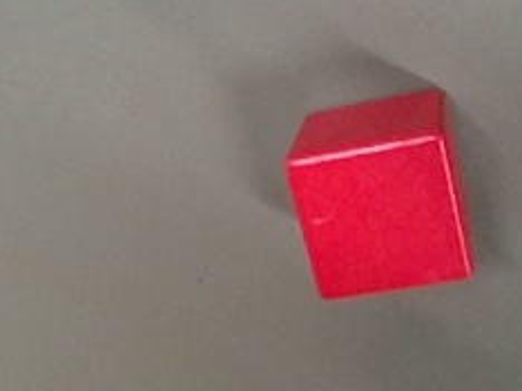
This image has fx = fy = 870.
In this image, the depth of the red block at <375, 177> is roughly twenty-six centimetres.
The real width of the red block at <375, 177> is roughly five centimetres.
